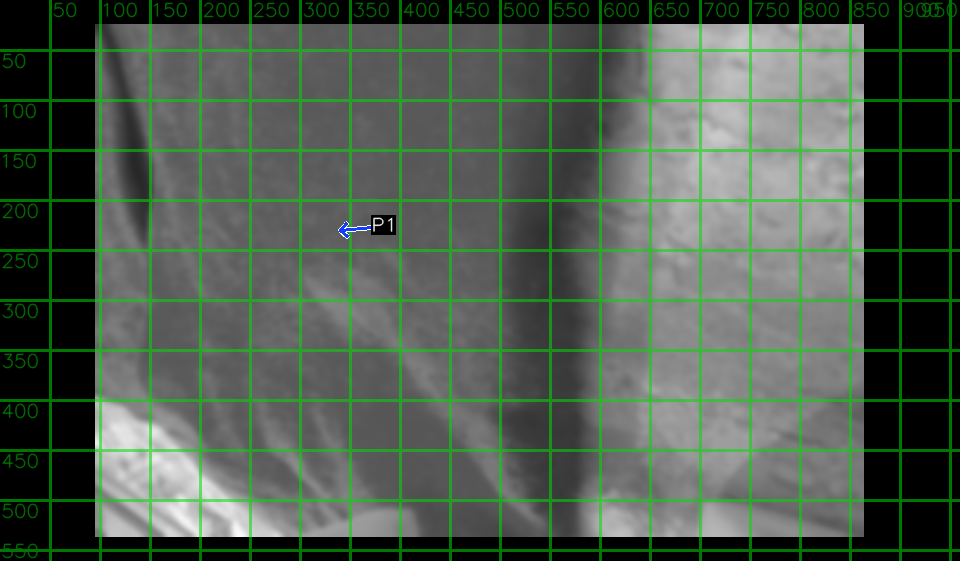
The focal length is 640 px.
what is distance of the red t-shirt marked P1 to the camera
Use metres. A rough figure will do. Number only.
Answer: 0.11
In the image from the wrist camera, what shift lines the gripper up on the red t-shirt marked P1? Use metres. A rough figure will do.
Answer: left: 0.04; up: 0.03
